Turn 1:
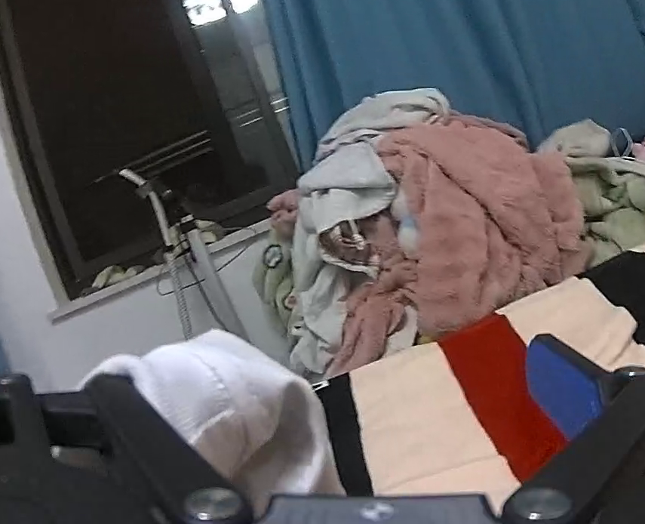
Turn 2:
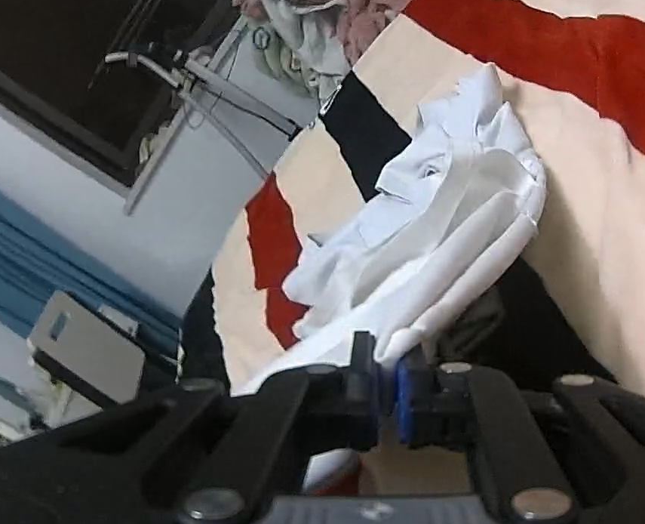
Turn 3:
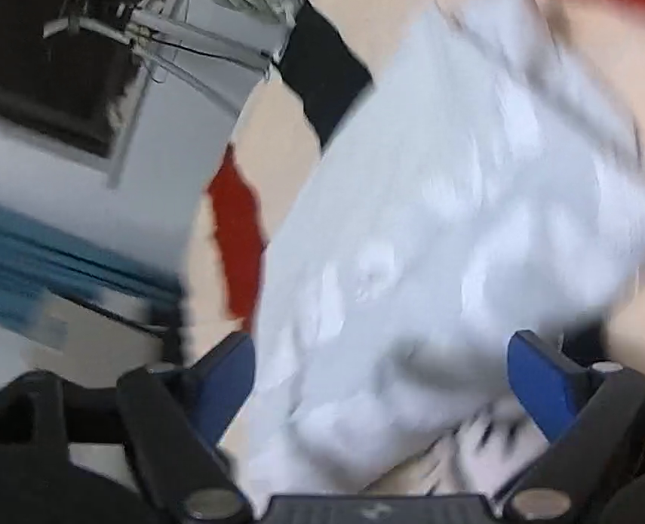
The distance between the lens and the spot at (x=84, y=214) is 190 centimeters.
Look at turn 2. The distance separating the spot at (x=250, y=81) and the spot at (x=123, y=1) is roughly 63 centimeters.
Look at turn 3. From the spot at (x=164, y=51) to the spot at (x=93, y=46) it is 47 centimeters.
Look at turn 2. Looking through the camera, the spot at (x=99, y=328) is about 162 centimeters away.
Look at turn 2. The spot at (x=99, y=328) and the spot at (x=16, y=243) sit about 63 centimeters from each other.
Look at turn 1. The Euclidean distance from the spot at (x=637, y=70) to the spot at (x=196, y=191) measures 167 centimeters.
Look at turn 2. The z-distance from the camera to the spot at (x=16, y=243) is 192 centimeters.
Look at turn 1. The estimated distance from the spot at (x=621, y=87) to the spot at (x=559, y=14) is 35 centimeters.
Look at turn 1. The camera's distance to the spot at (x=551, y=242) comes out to 120 centimeters.
